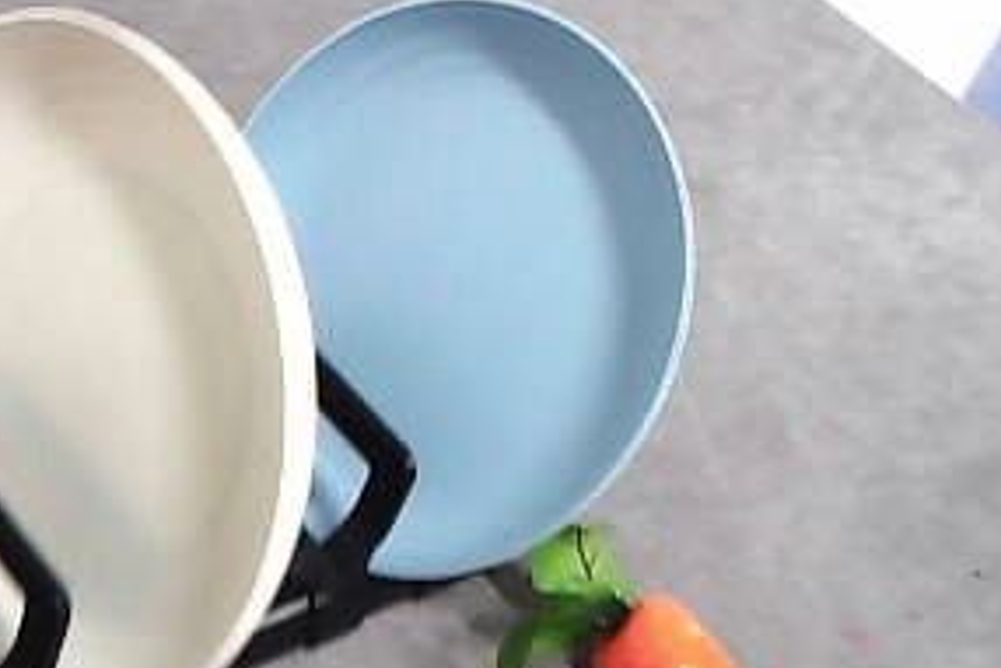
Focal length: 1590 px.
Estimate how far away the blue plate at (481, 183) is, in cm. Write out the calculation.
Physical span: about 18.4 cm
Edges: (419, 0), (571, 516)
Span in pixels = sqrt((571 - 419)^2 + (516 - 0)^2) = 538 px
Distance from the camera = focal length * physical span / span in pixels = 1590 * 18.4 / 538 = 54.4 cm
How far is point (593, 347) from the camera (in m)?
0.53
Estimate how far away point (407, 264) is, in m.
0.56
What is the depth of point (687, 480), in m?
0.67
